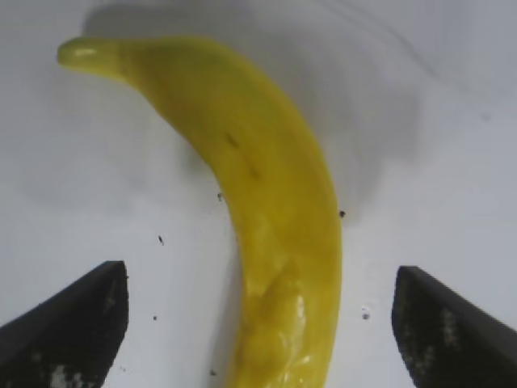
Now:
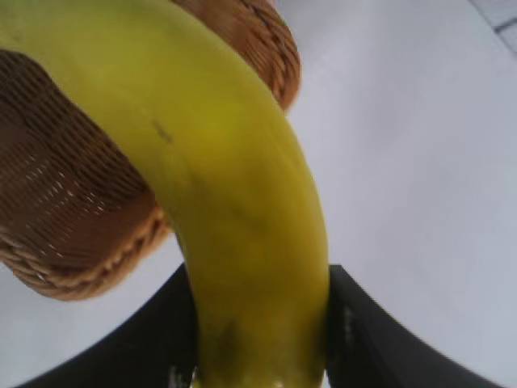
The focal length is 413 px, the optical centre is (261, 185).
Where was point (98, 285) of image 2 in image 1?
out of view
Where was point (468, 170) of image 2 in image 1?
out of view
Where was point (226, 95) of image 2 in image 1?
moved
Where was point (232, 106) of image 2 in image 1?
moved
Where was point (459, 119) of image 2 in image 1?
out of view
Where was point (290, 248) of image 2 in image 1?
moved
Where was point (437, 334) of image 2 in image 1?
[445, 127]
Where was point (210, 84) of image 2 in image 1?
moved
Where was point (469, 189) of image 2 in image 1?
out of view
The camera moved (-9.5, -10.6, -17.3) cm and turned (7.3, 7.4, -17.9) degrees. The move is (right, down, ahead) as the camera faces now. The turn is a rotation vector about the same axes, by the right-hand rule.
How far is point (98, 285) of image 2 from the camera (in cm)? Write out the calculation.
Same point in image 1: out of view, so can't triangulate
Depth ≈ 23.4 cm
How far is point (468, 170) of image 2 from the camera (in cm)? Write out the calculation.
Same point in image 1: out of view, so can't triangulate
Depth ≈ 34.7 cm
